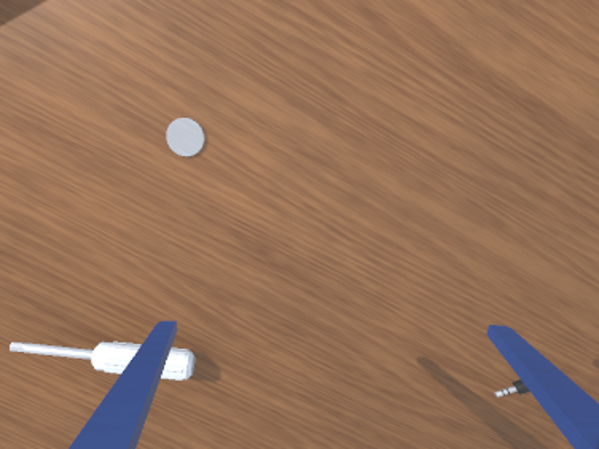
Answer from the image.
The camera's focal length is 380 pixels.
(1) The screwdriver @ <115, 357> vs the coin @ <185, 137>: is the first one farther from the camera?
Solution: yes
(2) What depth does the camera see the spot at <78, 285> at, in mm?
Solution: ~243 mm
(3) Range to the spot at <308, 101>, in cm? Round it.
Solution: ~21 cm
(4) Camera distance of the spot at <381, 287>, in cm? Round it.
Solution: ~25 cm
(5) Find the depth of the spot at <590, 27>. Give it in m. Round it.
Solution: ~0.21 m
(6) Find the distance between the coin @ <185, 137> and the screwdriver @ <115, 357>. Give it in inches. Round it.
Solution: ~6 in
